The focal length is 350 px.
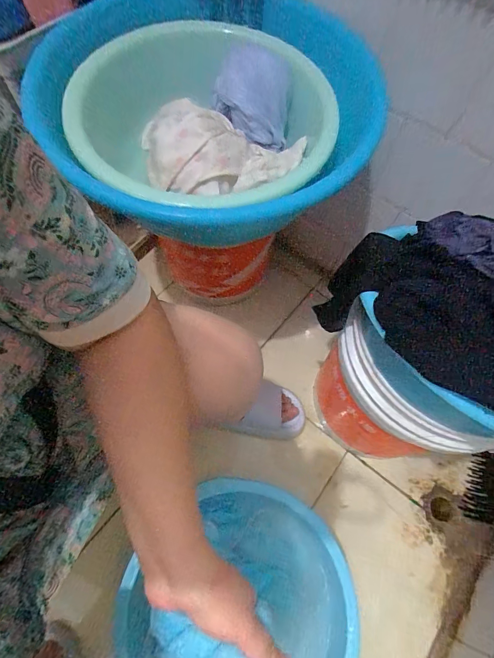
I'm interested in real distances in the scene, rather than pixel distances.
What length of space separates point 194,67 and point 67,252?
502 mm

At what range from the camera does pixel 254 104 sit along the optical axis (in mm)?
524

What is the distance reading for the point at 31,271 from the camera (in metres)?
0.219

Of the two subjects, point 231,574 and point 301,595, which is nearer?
point 231,574

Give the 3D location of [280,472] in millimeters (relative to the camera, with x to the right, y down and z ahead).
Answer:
(71, 309, 757)

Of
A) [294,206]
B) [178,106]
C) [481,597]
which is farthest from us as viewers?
[481,597]

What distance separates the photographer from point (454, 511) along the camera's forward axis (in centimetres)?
72.8

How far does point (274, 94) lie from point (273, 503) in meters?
0.639

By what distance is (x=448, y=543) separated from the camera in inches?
27.63

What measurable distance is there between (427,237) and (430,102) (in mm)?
202

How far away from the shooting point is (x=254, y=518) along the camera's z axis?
1.944 feet

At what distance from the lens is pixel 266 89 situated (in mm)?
509

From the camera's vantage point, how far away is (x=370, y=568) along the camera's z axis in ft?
2.243

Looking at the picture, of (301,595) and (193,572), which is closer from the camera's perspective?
(193,572)

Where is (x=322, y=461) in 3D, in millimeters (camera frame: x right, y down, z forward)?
(164, 286, 757)

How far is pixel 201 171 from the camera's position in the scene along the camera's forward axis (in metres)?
0.471

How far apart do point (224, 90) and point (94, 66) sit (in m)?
0.261

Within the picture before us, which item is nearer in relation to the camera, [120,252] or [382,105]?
[120,252]

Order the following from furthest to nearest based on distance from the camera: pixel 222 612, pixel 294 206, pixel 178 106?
pixel 178 106 > pixel 294 206 > pixel 222 612

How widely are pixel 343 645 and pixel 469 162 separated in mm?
755

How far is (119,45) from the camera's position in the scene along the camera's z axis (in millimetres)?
583

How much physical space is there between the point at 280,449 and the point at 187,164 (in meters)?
0.592

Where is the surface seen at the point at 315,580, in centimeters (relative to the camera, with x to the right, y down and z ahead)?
(10.7, 39.5, 55.1)
